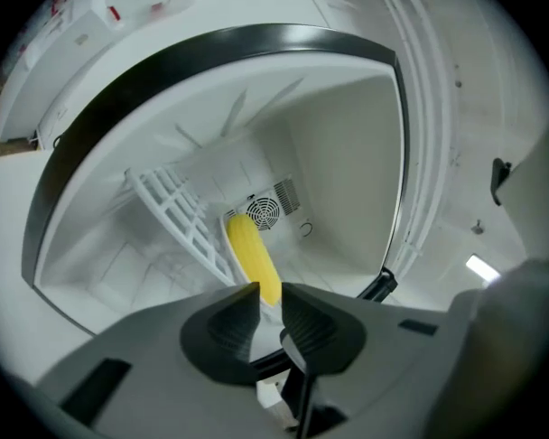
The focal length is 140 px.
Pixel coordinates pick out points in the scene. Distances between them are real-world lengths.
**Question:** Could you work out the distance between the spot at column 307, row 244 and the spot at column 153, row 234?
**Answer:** Approximately 38.7 cm.

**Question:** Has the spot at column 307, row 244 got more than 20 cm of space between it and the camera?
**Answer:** Yes.

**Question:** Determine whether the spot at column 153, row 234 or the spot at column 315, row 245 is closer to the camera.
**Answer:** The spot at column 153, row 234.

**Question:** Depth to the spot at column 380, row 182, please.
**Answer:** Approximately 15.4 cm.

